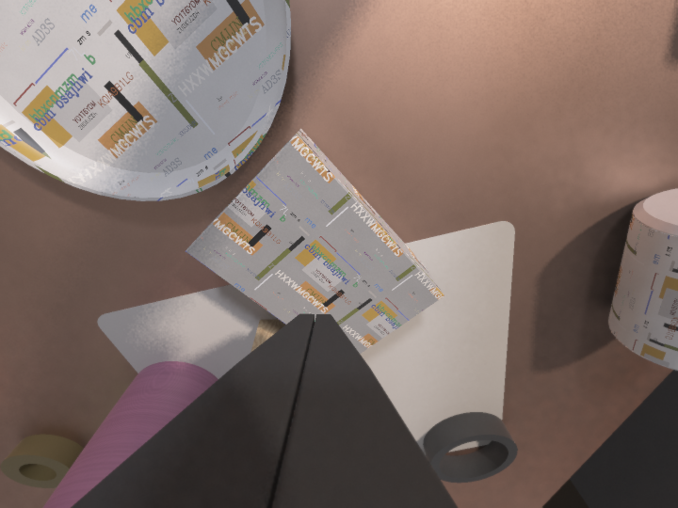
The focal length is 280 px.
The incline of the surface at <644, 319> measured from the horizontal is 78°.
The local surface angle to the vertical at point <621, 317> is 14°.
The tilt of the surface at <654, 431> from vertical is 0°.
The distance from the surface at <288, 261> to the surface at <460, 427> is 273 mm.
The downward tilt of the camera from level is 62°.
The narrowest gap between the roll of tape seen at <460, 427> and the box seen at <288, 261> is 181 mm.
